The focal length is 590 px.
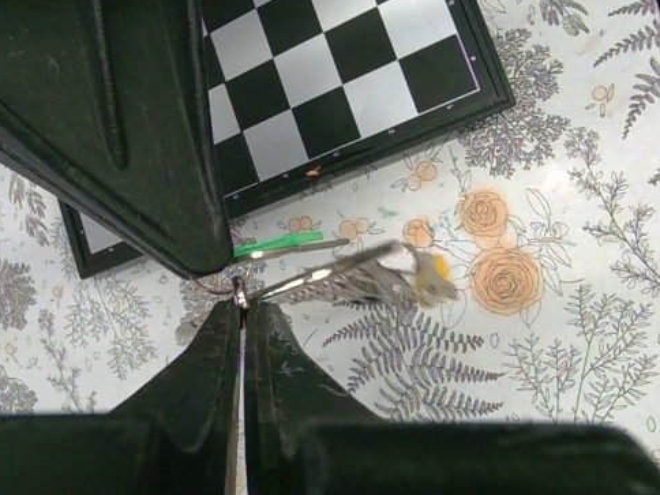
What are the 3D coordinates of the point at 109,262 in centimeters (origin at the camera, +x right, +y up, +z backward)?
(-16.0, -1.1, -41.1)

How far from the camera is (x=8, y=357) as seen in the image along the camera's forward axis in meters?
0.465

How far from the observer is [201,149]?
14.1 centimetres

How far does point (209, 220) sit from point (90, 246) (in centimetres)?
31.2

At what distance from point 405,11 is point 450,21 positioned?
2.7 cm

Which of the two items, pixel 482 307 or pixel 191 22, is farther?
pixel 482 307

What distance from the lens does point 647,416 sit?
0.340 m

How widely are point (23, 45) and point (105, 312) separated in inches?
13.60

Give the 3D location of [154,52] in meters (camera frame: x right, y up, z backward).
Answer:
(-0.042, 0.047, -0.137)

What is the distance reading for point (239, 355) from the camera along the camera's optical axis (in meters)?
0.104

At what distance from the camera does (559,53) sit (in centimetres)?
34.7

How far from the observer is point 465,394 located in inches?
14.39

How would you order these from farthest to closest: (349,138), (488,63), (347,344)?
(347,344) → (349,138) → (488,63)

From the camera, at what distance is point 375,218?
378mm

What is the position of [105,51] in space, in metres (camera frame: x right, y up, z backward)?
(-0.050, 0.044, -0.125)

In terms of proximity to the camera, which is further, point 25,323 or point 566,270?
point 25,323

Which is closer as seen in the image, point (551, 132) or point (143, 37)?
point (143, 37)

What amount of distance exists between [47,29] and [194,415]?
3.85 inches

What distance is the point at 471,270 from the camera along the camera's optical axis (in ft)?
1.192

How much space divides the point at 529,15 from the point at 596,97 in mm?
61

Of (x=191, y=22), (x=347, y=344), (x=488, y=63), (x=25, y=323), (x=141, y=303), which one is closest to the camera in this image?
(x=191, y=22)

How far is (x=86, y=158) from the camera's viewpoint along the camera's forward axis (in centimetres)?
12.6

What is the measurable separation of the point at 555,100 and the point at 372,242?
0.133 m
